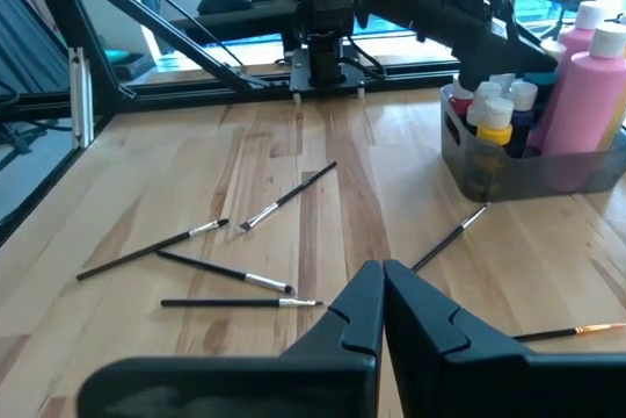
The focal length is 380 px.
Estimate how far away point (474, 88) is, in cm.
38.1
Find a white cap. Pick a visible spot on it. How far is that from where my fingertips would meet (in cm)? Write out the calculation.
Where the fingertips would meet: pixel (388, 273), depth ≈ 10.9 cm
White cap: pixel (611, 36), depth ≈ 31.5 cm
Ahead = object depth - fingertip depth = 31.5 - 10.9 = 20.6 cm
Right of the fingertips ≈ 20.9 cm
Down from the fingertips ≈ -16.4 cm
Distance = √(ahead² + right² + down²) = √(20.6² + 20.9² + (-16.4)²) = 33.6 cm
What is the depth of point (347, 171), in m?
0.47
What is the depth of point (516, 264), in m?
0.34
